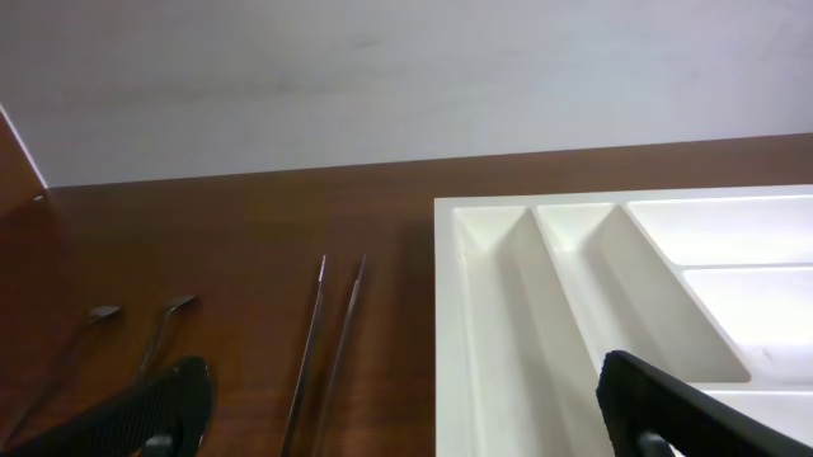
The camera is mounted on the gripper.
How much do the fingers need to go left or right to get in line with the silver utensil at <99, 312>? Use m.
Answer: The lateral move that lines the hand up with the silver utensil at <99, 312> is 0.276 meters to the left.
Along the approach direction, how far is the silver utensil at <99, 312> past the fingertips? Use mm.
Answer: The along-axis distance from the fingertips to the silver utensil at <99, 312> works out to 225 millimeters.
